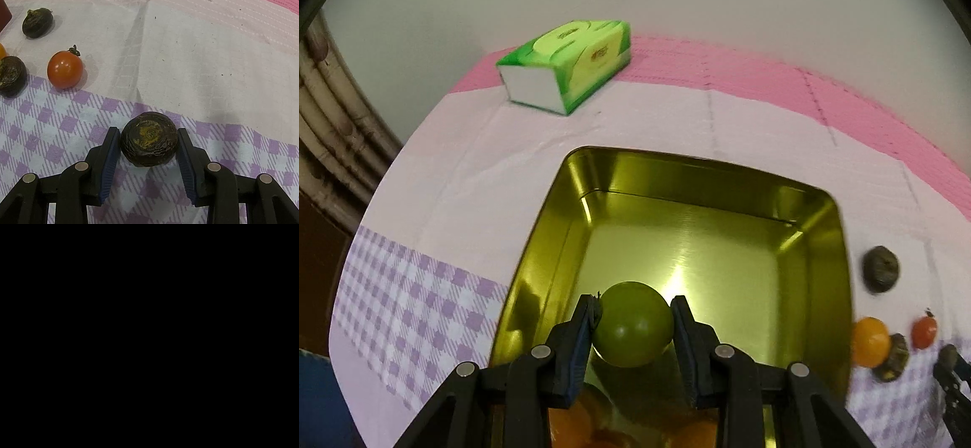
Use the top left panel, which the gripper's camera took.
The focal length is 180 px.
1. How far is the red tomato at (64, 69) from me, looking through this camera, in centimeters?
about 12.9 centimeters
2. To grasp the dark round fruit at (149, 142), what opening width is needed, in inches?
about 1.4 inches
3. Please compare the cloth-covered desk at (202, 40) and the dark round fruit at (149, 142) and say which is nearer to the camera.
the dark round fruit
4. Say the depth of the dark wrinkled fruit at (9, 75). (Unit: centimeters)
about 13.1 centimeters
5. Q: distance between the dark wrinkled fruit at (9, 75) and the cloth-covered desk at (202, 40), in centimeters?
about 19.3 centimeters
